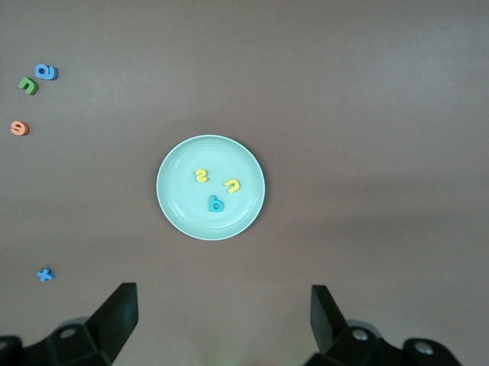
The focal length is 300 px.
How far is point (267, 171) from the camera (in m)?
0.558
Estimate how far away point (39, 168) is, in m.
0.562
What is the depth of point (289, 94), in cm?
53.0
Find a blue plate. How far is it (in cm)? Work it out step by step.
Location: (199, 205)
Opposite edges: (157, 187), (264, 187)
Span in the image = 264 − 157 = 107 px
True span ≈ 19.8 cm
Distance from the camera = focal length × true span / span in the image = 300 × 19.8 / 107 = 55.5 cm
